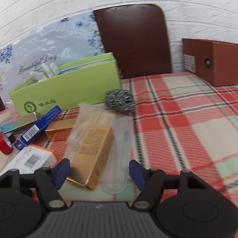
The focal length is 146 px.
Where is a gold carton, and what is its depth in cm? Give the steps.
Location: (92, 152)
Edges: (78, 148), (107, 161)
Size in pixels = √((107 - 78)² + (161 - 148)²) = 32 px
Physical size ≈ 3.8 cm
Depth = focal length · physical size / size in pixels = 146 · 3.8 / 32 = 17.3 cm
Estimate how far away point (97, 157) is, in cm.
15.6
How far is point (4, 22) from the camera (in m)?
0.364
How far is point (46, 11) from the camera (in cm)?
35.2
